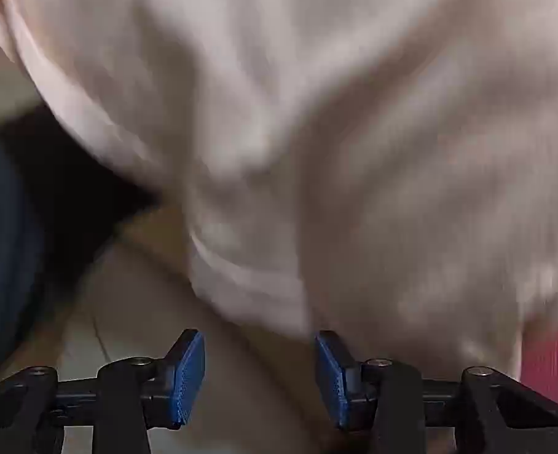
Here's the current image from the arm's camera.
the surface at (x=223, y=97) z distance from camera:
0.141 m
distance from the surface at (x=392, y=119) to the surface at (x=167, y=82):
0.084 m
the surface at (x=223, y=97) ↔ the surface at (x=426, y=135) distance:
0.064 m
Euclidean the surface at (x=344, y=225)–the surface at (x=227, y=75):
0.059 m
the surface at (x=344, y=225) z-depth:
0.135 m
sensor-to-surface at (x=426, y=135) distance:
0.115 m
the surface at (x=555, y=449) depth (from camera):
0.056 m
